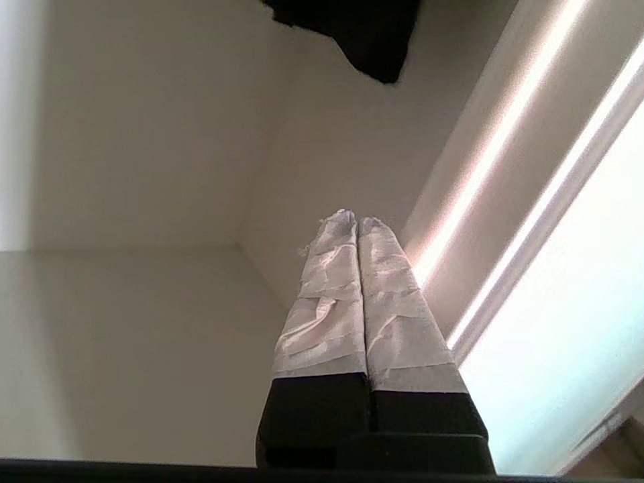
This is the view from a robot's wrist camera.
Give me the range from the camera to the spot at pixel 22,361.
49.5 cm

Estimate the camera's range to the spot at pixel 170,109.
68.4 cm

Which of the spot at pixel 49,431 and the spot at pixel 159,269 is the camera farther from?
the spot at pixel 159,269

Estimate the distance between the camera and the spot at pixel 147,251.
77.3 cm

